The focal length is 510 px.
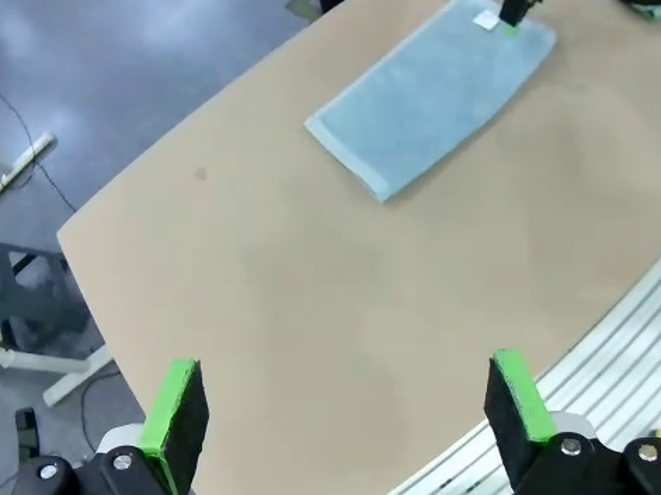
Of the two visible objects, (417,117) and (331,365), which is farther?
(417,117)

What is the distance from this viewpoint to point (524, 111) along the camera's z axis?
644 millimetres

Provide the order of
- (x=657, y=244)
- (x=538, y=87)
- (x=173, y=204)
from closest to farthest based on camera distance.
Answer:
(x=657, y=244), (x=538, y=87), (x=173, y=204)

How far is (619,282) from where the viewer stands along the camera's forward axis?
562 mm

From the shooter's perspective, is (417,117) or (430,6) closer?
(417,117)

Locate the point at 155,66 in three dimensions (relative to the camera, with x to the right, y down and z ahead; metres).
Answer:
(-0.735, -0.745, 1.943)

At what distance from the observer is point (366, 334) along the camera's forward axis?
61.3 cm

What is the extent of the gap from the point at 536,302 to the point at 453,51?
0.375m

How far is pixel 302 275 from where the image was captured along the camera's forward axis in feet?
2.129

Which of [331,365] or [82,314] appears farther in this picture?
[82,314]

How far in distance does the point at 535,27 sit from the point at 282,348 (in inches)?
23.02

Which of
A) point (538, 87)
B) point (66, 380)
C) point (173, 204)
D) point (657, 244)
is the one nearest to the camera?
point (657, 244)

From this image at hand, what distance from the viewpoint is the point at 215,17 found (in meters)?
1.947

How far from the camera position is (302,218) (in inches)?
26.30

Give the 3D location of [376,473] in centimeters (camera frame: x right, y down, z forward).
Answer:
(5.3, 26.9, 56.5)

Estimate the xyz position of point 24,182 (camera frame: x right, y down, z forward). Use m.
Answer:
(-1.343, -0.270, 1.946)

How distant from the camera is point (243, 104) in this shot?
736 millimetres

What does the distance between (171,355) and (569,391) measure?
56.2 cm

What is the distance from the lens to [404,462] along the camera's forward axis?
563 millimetres

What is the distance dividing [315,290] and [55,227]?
1.622m

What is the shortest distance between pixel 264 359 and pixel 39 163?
1.844 metres

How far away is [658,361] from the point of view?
644 millimetres

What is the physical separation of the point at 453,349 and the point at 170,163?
0.484 metres
